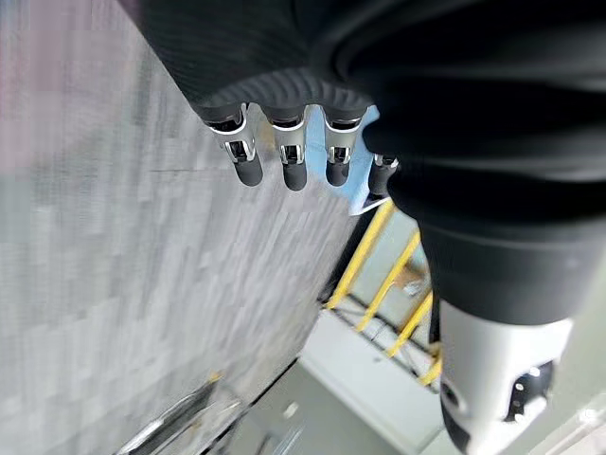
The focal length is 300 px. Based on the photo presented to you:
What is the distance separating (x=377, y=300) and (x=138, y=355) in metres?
1.779

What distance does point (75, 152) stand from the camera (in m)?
0.553

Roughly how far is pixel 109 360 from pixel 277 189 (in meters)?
0.800

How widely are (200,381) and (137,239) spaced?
1.073 m

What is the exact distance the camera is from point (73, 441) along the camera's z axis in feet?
3.259

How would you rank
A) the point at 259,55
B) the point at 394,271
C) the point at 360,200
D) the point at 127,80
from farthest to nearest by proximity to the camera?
the point at 394,271 → the point at 360,200 → the point at 127,80 → the point at 259,55

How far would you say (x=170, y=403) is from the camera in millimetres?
1415

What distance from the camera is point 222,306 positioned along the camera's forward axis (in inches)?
51.22

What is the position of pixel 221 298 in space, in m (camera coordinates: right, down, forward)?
(-0.374, 0.227, 1.257)

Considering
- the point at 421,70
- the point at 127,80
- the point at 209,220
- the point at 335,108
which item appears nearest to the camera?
the point at 421,70

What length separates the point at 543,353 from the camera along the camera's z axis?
67 mm

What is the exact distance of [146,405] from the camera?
1.247m

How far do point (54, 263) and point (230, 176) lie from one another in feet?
1.563

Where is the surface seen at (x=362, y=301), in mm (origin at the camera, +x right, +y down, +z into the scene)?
(496, 536, 2771)

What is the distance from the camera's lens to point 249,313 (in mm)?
1581

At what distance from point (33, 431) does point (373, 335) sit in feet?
7.370

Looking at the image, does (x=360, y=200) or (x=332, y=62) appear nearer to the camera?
(x=332, y=62)

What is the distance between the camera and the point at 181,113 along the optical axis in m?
0.666

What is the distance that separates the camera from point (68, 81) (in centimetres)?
48.8

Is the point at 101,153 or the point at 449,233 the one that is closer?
the point at 449,233

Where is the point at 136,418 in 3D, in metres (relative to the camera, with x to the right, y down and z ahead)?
(-0.725, 0.731, 1.248)

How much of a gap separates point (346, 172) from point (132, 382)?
1243 mm
